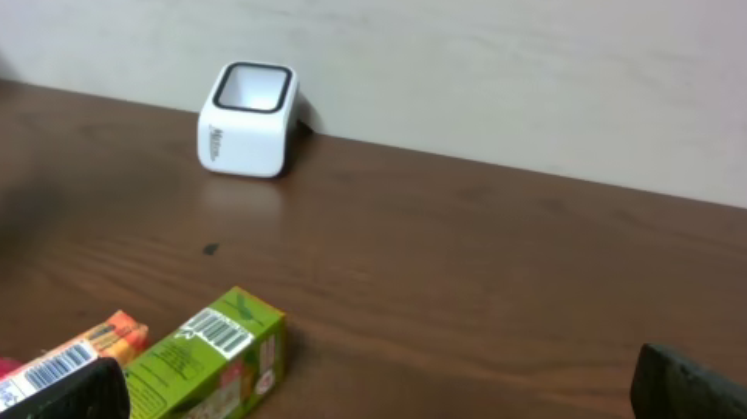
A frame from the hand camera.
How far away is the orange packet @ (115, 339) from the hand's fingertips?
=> 19.4 cm.
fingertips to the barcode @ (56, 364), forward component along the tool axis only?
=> 10.2 cm.
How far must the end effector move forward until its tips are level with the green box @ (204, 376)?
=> 10.3 cm.
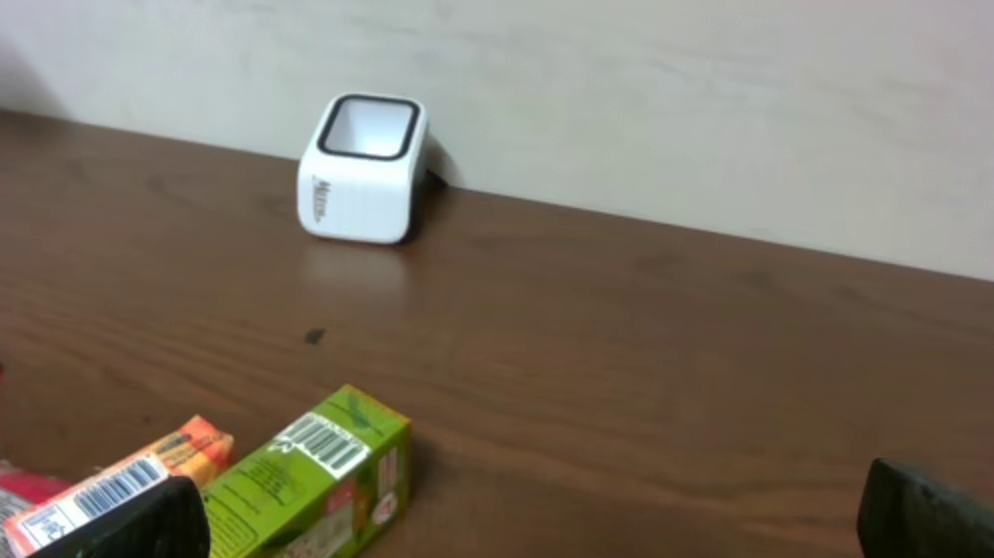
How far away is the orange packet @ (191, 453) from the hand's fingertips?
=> 19.3 cm.
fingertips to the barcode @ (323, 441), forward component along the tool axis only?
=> 13.1 cm.
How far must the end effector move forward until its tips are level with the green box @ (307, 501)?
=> 10.3 cm.
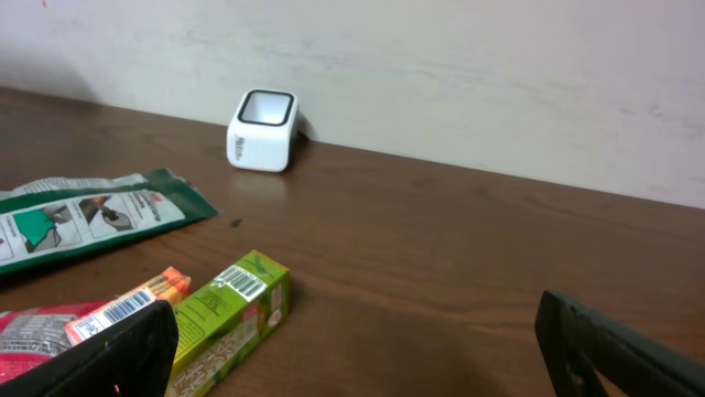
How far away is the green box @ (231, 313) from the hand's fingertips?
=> 15.6 cm.
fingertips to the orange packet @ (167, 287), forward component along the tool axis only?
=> 12.2 cm.
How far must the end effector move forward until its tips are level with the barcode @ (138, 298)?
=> 10.8 cm.
